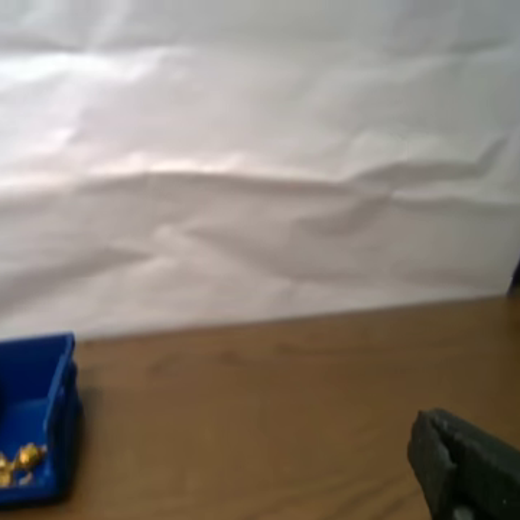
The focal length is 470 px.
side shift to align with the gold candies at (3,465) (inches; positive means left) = 7
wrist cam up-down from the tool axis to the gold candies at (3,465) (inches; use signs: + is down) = 11
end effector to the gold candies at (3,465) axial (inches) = 8
